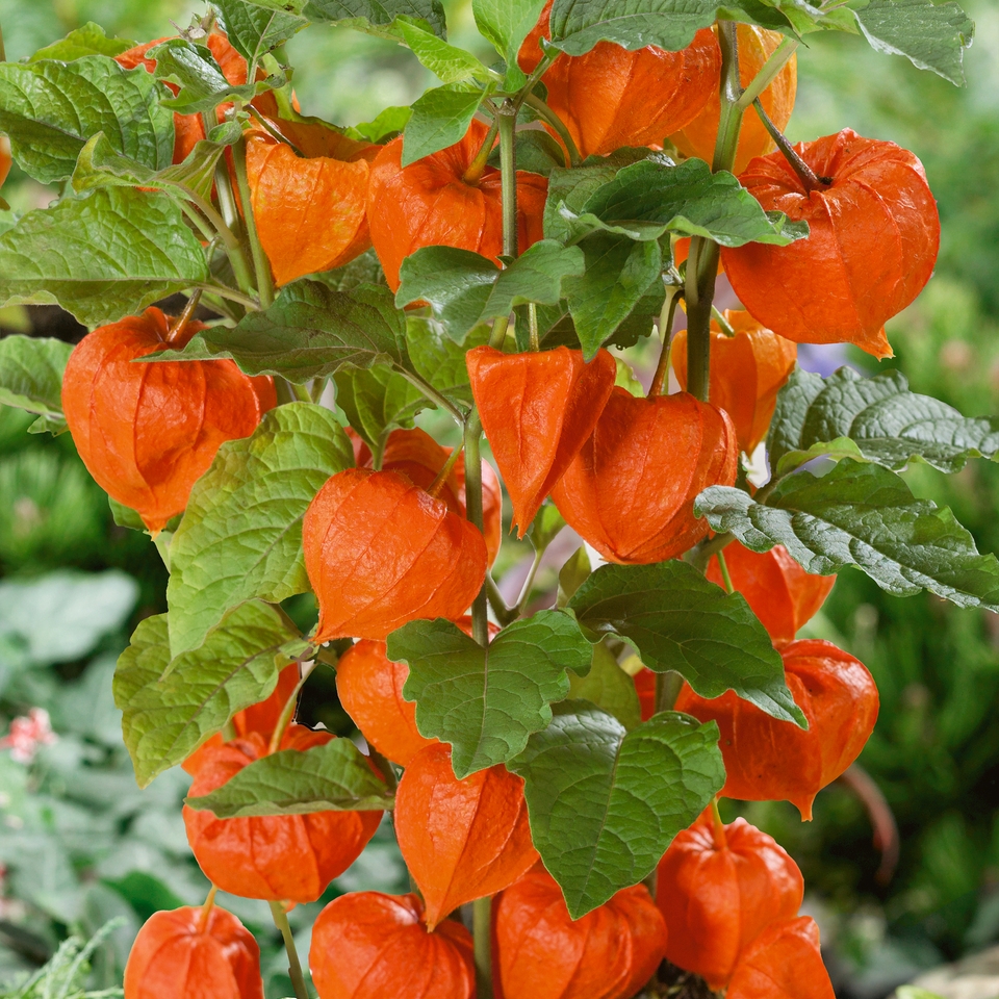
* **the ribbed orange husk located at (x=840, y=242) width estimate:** 0.05 m
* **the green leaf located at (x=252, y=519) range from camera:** 0.40 m
